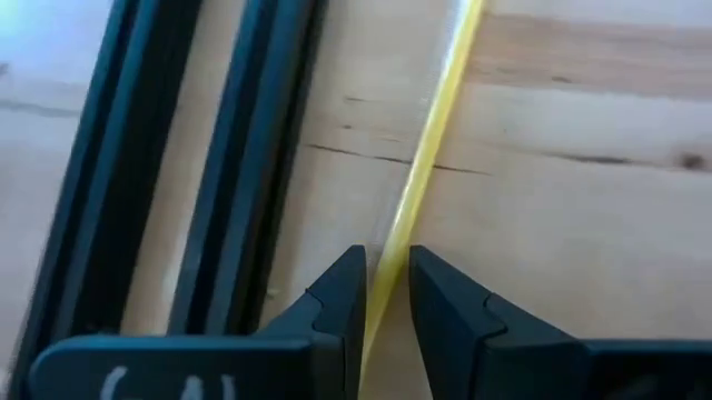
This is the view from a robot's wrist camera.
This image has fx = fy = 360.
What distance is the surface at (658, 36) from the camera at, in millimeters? 101 millimeters
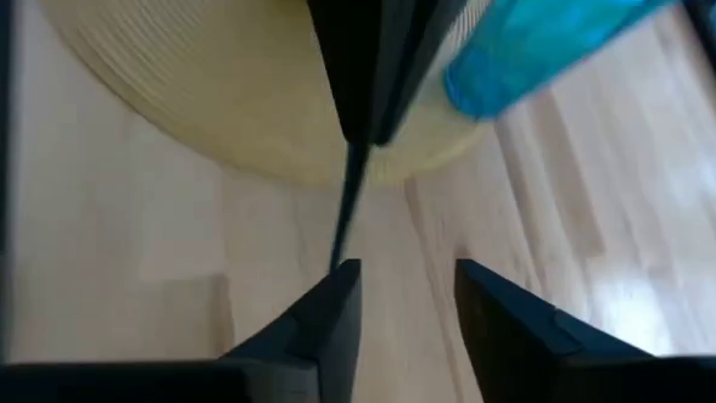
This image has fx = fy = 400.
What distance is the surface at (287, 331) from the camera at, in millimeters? 66 millimeters
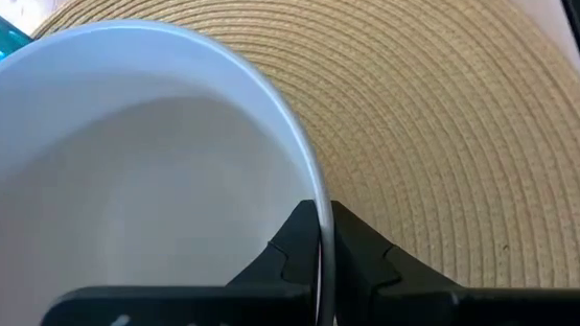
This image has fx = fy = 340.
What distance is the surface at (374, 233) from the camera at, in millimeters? 81 millimeters
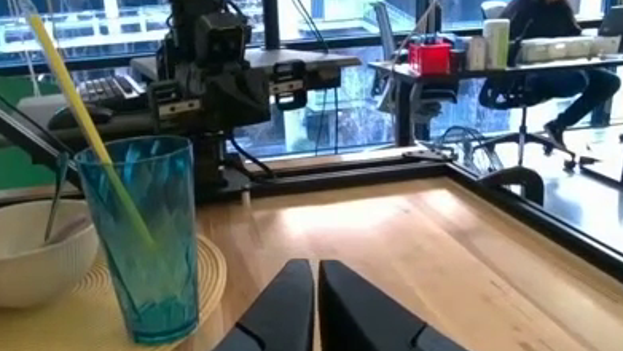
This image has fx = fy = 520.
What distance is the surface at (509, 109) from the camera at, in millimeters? 3330 millimeters
